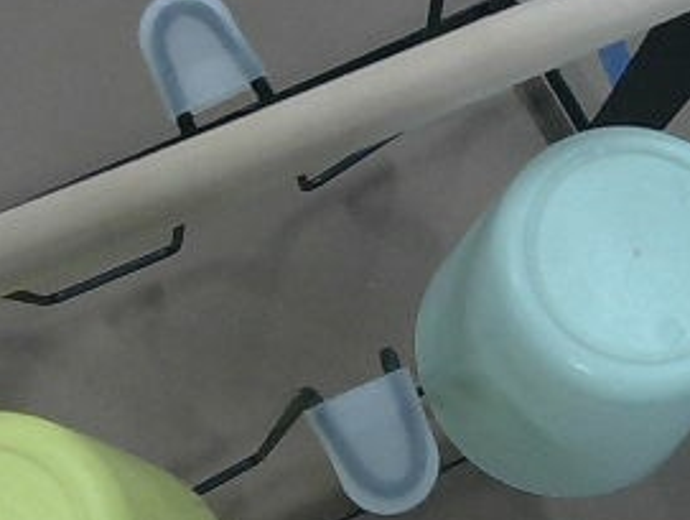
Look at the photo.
**From this vantage point, how far off is the point at (393,467)? No need to be exact.**
23 cm

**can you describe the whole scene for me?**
a pale rod runs diagonally across the top of the view, with thin black wire pieces around it and a greyish surface behind. a light teal cup sits upside down on the right, and part of a yellow-green rounded object shows in the bottom left corner. two translucent bluish rounded tips are also in view, one near the top and one near the bottom.

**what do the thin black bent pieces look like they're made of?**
metal wire, probably coated

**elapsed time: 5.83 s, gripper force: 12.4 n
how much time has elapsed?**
5.83 seconds have elapsed.

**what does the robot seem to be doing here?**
it seems to be handling cups on a rack, either placing them or taking them off.

